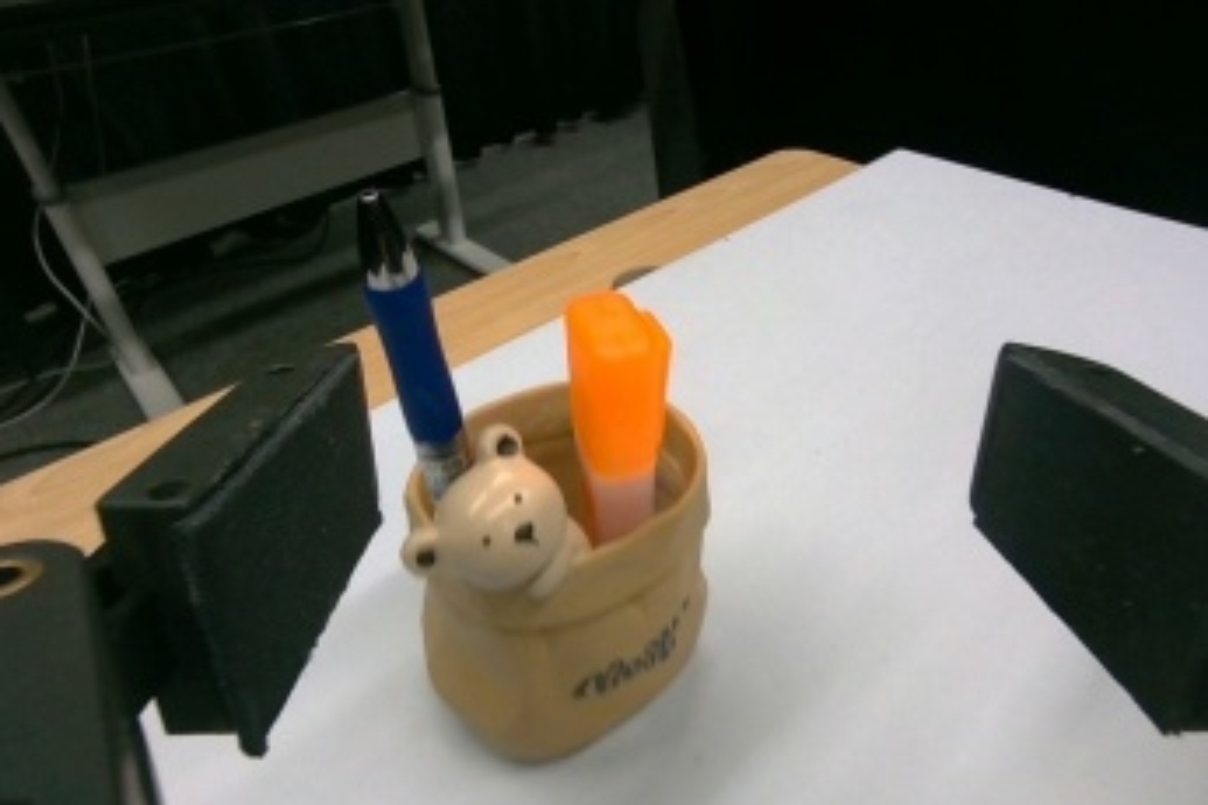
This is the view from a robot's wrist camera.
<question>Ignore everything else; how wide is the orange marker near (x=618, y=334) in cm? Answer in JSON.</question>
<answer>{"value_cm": 1.9}</answer>
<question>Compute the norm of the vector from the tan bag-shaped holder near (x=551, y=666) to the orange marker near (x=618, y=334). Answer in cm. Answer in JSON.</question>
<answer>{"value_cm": 8.5}</answer>
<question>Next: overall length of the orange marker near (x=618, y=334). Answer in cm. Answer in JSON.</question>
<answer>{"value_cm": 5.7}</answer>
